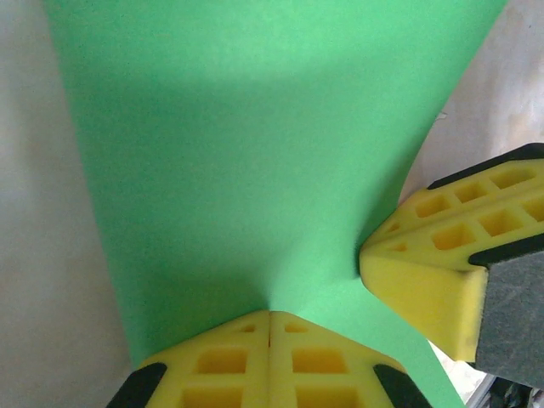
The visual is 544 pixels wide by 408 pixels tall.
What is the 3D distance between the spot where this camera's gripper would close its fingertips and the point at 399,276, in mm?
41

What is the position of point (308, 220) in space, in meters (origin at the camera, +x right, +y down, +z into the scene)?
(0.011, 0.004, 0.091)

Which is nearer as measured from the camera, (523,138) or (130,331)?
(130,331)

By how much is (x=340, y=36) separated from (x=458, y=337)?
8.3 cm

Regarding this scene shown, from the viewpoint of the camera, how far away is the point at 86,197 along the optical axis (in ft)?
0.198

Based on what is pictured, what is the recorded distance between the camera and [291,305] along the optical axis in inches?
3.80

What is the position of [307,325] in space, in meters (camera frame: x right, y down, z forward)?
(0.010, 0.029, 0.082)

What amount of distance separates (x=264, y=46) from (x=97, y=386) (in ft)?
0.260

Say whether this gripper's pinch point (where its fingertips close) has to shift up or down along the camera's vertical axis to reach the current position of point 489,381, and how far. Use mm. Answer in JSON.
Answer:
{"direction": "down", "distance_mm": 102}

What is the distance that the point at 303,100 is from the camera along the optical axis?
0.257 ft

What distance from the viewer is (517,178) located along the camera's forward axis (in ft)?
0.341

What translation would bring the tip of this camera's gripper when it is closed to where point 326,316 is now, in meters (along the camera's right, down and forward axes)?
(0.019, 0.001, 0.014)

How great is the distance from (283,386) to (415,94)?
0.094 m

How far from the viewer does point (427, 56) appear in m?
0.105

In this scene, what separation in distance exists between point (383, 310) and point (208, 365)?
83mm

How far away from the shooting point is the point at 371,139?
0.320 ft

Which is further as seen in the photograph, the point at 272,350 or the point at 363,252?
the point at 363,252

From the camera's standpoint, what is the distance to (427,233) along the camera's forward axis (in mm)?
99

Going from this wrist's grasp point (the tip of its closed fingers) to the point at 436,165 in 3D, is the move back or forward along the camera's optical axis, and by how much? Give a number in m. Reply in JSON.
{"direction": "forward", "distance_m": 0.040}

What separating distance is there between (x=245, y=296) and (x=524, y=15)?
17.7cm

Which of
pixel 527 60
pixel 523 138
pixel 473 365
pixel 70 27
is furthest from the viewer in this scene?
pixel 523 138

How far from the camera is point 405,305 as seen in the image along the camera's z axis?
0.100 m

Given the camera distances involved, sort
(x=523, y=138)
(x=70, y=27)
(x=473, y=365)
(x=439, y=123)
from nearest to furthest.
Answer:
(x=70, y=27), (x=473, y=365), (x=439, y=123), (x=523, y=138)

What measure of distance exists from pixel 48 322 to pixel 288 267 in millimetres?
55

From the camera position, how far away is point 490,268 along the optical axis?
78 millimetres

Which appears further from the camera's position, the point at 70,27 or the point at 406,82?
the point at 406,82

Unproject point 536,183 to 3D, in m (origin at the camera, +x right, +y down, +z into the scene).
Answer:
(0.075, -0.007, 0.092)
